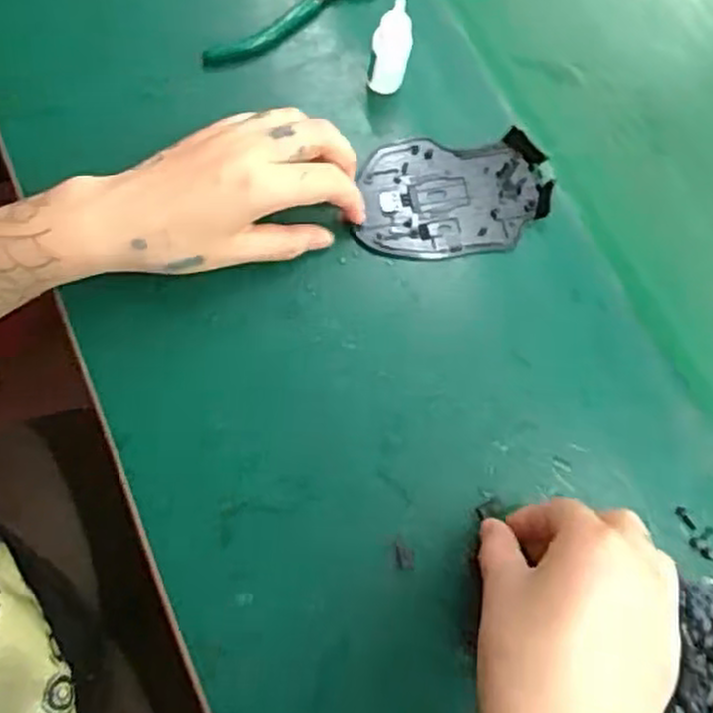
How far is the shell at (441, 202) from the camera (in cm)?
45.1
